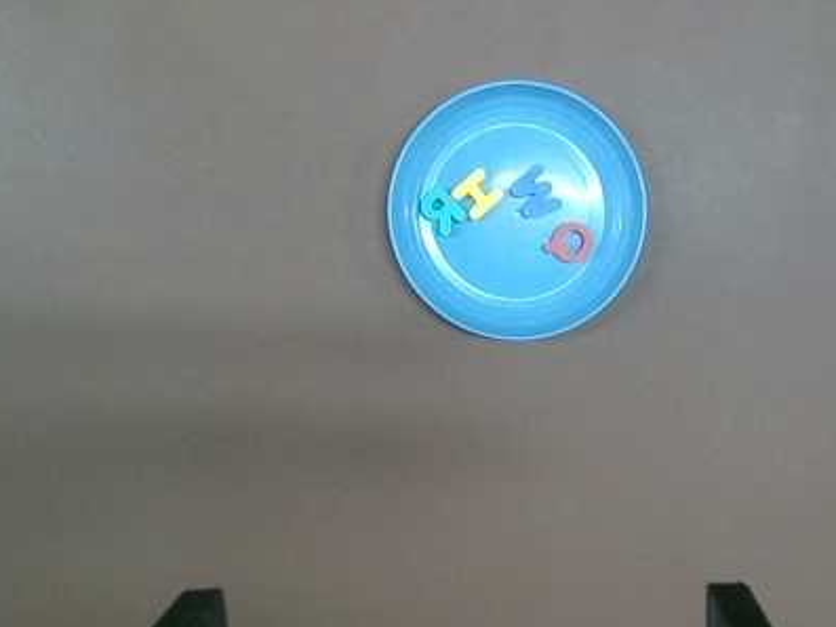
Point to the blue plate, then give the depth in millimetres.
(500,299), 643mm
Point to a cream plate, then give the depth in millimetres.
I can't answer that: there isn't a cream plate in the photo.
